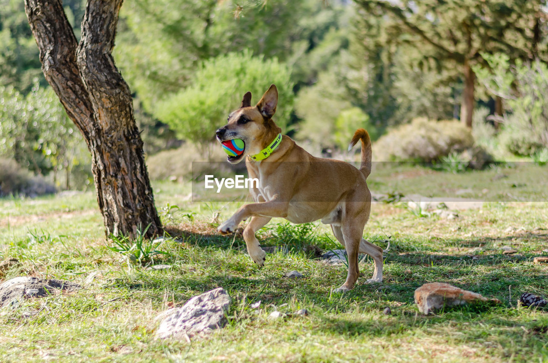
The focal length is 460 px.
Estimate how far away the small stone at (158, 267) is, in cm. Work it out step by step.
Endpoints: (146, 268), (171, 265)
Real size ≈ 26.0 cm
Size in pixels = √((171 - 146)² + (268 - 265)²) = 25 px
Depth = focal length · real size / size in pixels = 460 · 26.0 / 25 = 478.4 cm
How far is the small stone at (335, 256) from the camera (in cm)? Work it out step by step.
Endpoints: (320, 255), (346, 256)
Real size ≈ 28.5 cm
Size in pixels = √((346 - 320)² + (256 - 255)²) = 26 px
Depth = focal length · real size / size in pixels = 460 · 28.5 / 26 = 504.2 cm
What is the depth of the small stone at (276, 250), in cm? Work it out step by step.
Endpoints: (262, 249), (288, 249)
Real size ≈ 30.0 cm
Size in pixels = 288 - 262 = 26 px
Depth = focal length · real size / size in pixels = 460 · 30.0 / 26 = 530.8 cm
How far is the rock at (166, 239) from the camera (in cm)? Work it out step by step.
Endpoints: (153, 240), (182, 240)
Real size ≈ 33.8 cm
Size in pixels = 182 - 153 = 29 px
Depth = focal length · real size / size in pixels = 460 · 33.8 / 29 = 536.1 cm
